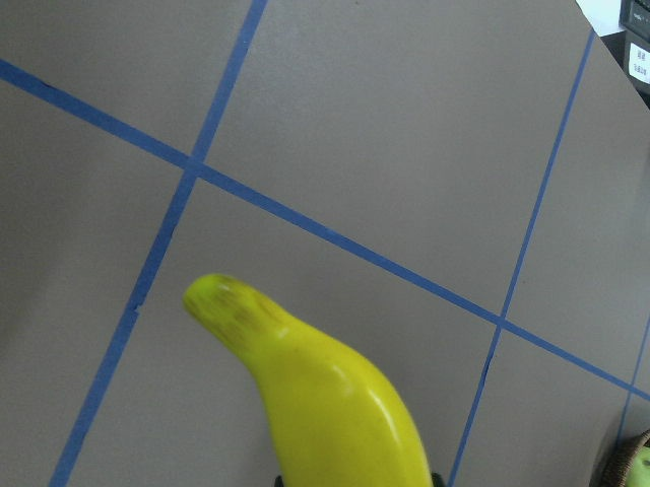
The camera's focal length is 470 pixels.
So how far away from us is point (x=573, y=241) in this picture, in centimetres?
59.4 centimetres

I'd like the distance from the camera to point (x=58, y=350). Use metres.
0.284 metres

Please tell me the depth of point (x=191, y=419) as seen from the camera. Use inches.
13.2 inches

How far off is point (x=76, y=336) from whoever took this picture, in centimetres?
28.9 centimetres

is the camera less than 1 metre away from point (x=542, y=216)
yes

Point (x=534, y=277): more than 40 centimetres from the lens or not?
yes

